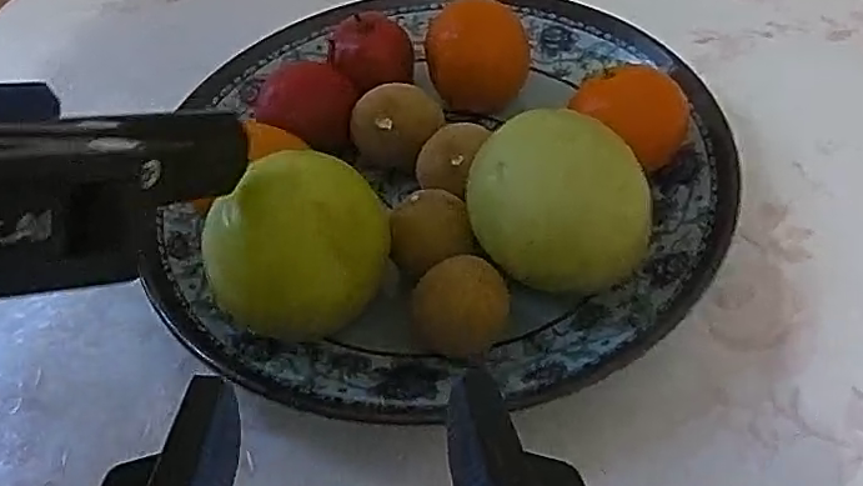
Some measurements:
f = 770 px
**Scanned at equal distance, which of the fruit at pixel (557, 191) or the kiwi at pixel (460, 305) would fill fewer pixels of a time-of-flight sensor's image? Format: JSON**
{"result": "the kiwi"}

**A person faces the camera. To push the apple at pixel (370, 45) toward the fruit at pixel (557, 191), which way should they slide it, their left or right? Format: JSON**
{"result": "left"}

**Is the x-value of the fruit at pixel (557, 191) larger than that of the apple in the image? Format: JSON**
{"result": "yes"}

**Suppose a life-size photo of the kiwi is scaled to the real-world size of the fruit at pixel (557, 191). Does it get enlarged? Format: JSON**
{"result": "yes"}

